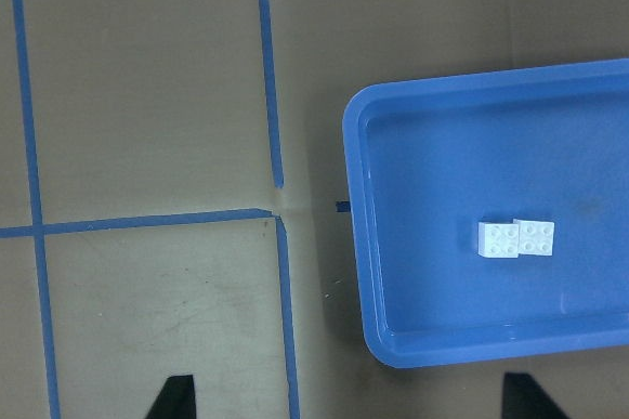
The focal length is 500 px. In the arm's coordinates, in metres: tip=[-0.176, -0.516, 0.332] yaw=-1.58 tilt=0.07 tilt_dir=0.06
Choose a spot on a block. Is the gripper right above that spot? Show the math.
Block: at (498, 239)
Spot straight below the gripper: (327, 244)
Offset right in the image ~ 0.163 m
Offset up in the image ~ 0.006 m
Image right, in the arm's axes = (cos(yaw), sin(yaw)) = (cos(-1.58), sin(-1.58)) = (-0.009, -1.000)
Image up, in the arm's axes = (-sin(yaw), cos(yaw)) = (1.000, -0.009)
Move = offset right * image right + offset up * image up = 0.163 * (-0.009, -1.000) + 0.006 * (1.000, -0.009) = (0.005, -0.163) m
Goal = tip + move = (-0.176, -0.516) + (0.005, -0.163) = (-0.171, -0.679) m
Length of the move = sqrt(0.005**2 + (-0.163)**2) = 0.163 m
Lined up (within 0.02 m)? 0.163 >= 0.02, so no
